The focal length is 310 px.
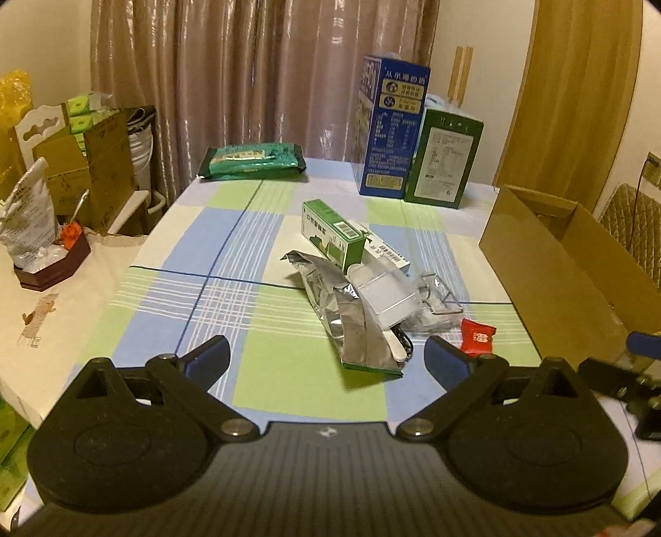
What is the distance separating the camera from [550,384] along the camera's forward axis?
7.2 cm

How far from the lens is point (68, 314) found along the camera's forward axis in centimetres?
58.8

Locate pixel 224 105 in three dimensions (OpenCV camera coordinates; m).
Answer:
(-0.512, -0.788, 1.325)

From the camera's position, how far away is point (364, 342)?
0.938 ft

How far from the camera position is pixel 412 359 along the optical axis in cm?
32.4

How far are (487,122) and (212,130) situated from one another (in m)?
1.291

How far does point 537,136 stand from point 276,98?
1155 mm

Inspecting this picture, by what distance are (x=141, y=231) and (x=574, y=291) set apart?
1.562 m

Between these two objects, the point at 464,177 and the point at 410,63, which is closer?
the point at 410,63

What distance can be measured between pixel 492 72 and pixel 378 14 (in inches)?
29.19

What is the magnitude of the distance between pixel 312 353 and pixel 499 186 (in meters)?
0.753

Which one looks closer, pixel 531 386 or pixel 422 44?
pixel 531 386

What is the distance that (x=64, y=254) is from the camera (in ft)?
2.210

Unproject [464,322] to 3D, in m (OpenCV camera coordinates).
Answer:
(0.171, 0.073, 0.356)

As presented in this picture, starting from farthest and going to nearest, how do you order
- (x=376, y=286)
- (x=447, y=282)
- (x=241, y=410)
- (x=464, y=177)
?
1. (x=464, y=177)
2. (x=447, y=282)
3. (x=376, y=286)
4. (x=241, y=410)

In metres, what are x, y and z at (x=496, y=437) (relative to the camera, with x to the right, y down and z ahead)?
(0.036, 0.037, 0.051)

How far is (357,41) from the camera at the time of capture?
3.818 ft

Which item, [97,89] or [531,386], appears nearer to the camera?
[531,386]

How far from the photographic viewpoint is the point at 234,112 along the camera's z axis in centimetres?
135.5

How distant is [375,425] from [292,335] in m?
0.282

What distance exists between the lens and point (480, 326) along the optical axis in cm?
34.5

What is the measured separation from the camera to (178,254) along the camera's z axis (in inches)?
16.27

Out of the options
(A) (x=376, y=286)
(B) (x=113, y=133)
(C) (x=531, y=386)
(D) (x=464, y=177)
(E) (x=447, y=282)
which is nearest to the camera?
(C) (x=531, y=386)
